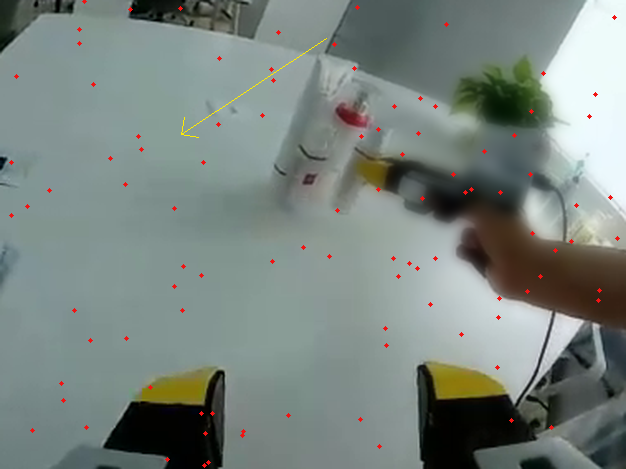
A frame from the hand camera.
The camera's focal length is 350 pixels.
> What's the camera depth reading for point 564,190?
about 39.0 in
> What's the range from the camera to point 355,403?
about 10.6 in
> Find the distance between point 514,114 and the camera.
about 35.0 in
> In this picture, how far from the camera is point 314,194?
about 16.5 in
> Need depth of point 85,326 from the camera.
about 8.6 in
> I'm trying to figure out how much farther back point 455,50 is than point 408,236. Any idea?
about 75.0 in
